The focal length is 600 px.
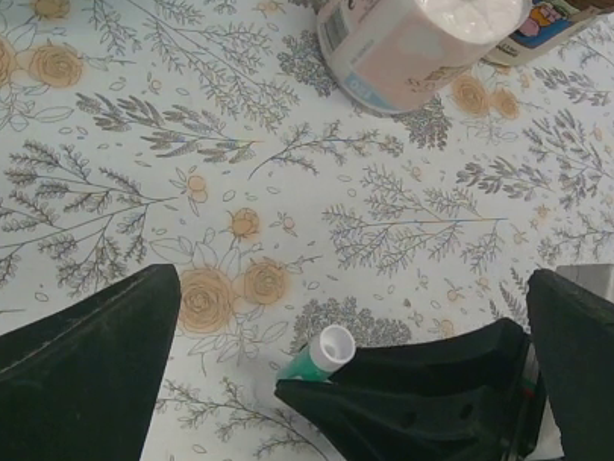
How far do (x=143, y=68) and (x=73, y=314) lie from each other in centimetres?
29.5

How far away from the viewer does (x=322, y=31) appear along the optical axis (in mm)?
426

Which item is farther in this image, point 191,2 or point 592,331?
point 191,2

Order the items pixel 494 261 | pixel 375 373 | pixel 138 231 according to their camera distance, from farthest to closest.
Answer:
1. pixel 494 261
2. pixel 138 231
3. pixel 375 373

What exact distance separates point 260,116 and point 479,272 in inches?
8.01

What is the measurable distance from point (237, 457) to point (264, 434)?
20 mm

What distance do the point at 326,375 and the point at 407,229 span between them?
0.539ft

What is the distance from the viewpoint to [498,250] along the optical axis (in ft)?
1.52

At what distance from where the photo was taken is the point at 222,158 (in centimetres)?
38.3

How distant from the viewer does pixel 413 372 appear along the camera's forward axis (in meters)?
0.29

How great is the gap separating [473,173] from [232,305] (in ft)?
0.75

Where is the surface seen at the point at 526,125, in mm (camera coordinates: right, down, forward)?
(197, -94, 515)

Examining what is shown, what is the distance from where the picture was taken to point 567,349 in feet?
0.38

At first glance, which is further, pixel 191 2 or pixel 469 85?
pixel 469 85

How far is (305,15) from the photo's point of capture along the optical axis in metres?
0.44

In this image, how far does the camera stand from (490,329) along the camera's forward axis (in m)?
0.27

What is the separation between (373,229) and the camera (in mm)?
419

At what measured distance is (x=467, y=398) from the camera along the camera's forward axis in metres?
0.24

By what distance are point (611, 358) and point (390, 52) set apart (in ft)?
1.02

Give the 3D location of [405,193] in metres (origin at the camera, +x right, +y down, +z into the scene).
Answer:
(0.074, -0.028, 0.439)

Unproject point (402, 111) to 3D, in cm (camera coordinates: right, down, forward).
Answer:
(7.2, -8.9, 43.8)

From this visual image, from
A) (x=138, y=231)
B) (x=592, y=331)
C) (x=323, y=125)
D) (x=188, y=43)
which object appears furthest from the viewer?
(x=323, y=125)

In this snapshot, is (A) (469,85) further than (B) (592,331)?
Yes
